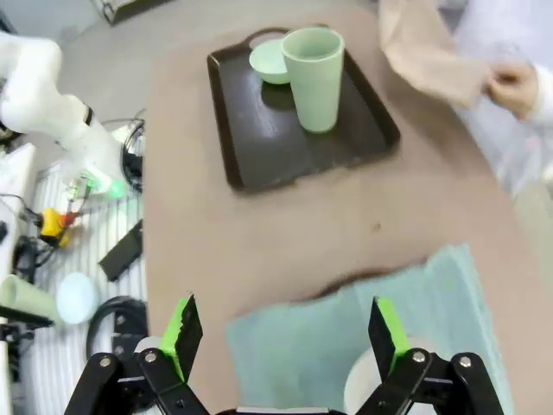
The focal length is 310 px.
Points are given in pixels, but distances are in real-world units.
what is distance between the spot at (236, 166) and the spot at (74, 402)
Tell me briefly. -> 45.8 centimetres
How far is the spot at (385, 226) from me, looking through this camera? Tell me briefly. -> Somewhere near 42.9 centimetres.
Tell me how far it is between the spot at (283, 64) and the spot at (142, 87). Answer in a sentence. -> They're about 193.5 centimetres apart.
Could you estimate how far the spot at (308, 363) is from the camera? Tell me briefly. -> Close to 35.6 centimetres.
